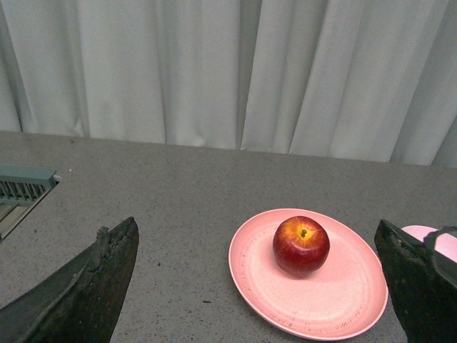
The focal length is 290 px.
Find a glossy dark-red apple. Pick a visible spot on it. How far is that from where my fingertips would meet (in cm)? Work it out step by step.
Where the fingertips would meet: at (257, 227), depth ≈ 10.2 cm
Glossy dark-red apple: at (300, 239), depth ≈ 38.8 cm
Forward = object depth − fingertip depth = 38.8 − 10.2 = 28.6 cm
Right of the fingertips ≈ 8.9 cm
Down from the fingertips ≈ 6.9 cm
Straight-line distance = √(forward² + right² + down²) = √(28.6² + 8.9² + 6.9²) = 30.7 cm
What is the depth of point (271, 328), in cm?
35.3
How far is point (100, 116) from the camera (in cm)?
72.4
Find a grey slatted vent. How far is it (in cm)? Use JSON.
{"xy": [24, 185], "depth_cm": 60.4}
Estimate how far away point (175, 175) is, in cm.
63.1
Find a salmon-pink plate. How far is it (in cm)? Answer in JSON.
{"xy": [335, 304], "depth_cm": 38.2}
